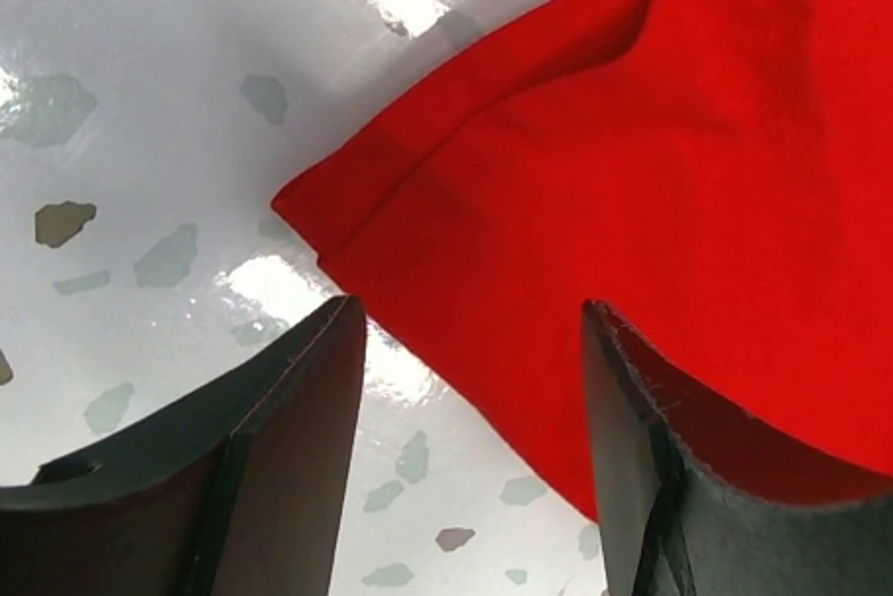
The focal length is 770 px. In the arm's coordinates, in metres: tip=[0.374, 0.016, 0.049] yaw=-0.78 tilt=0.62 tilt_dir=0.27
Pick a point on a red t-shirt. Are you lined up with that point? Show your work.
Red t-shirt: at (821, 136)
Going straight down, the gripper lands at: (422, 244)
Error right in the image ≈ 0.113 m
Error up in the image ≈ 0.016 m
Image right, in the arm's axes = (cos(yaw), sin(yaw)) = (cos(-0.78), sin(-0.78)) = (0.711, -0.703)
Image up, in the arm's axes = (-sin(yaw), cos(yaw)) = (0.703, 0.711)
Move = error right × image right + error up × image up = 0.113 × (0.711, -0.703) + 0.016 × (0.703, 0.711) = (0.092, -0.068) m
New position = tip + move = (0.374, 0.016) + (0.092, -0.068) = (0.466, -0.052) m
Distance to move = √(0.092² + (-0.068)²) = 0.114 m
Lined up (within 0.02 m)? 0.114 ≥ 0.02, so no
